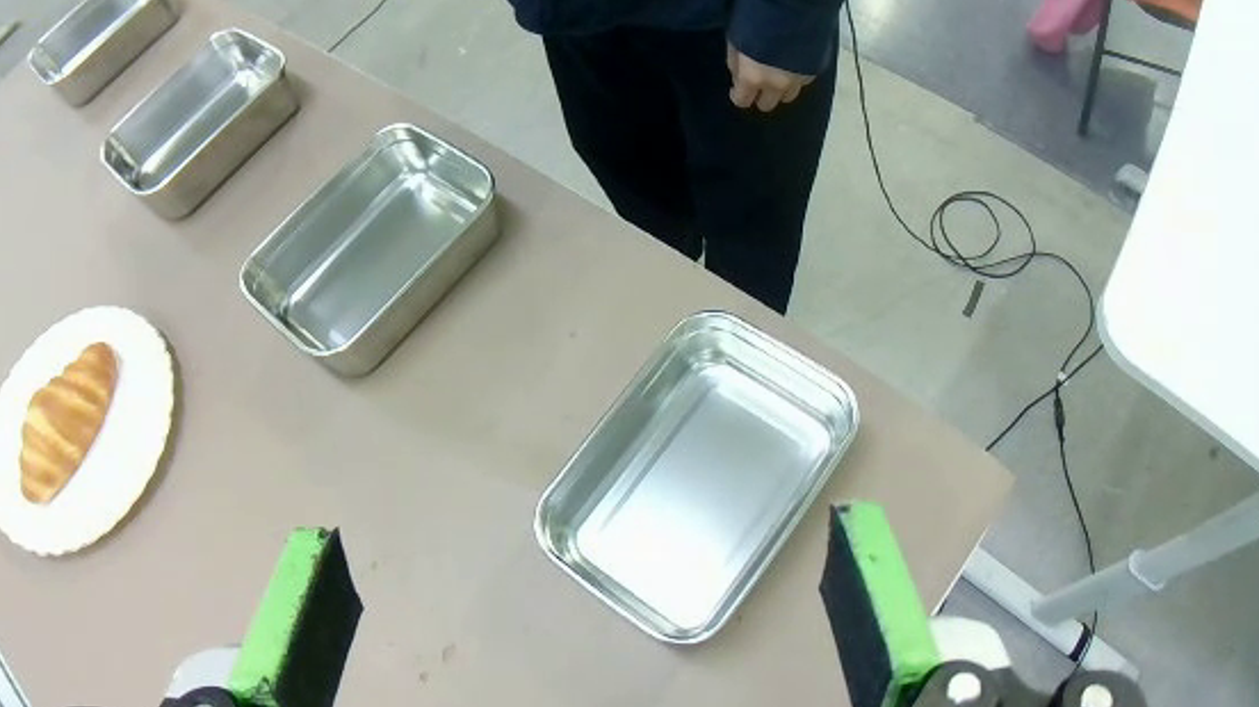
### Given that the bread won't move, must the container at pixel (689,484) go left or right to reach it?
left

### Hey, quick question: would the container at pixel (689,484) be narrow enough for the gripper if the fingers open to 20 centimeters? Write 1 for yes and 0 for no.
1

